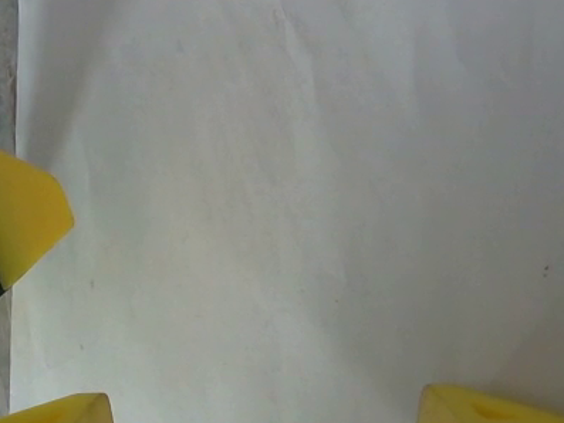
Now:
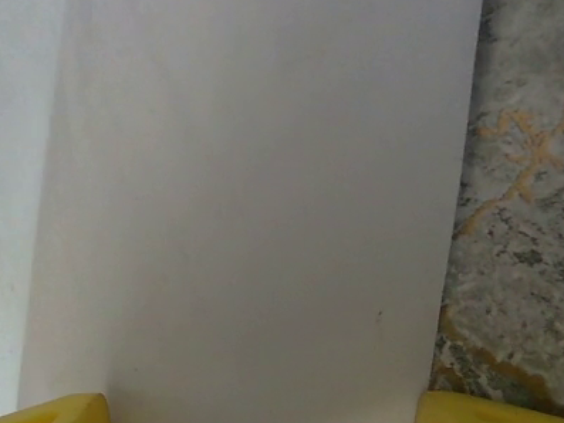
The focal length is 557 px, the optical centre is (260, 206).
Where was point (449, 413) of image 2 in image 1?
on the gripper
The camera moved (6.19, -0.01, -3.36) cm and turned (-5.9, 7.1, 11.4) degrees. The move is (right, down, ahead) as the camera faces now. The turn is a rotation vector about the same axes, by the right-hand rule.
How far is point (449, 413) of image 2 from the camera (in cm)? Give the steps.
Same point in image 1: it moves with the camera, so can't triangulate
Depth by eye ≈ 8.0 cm
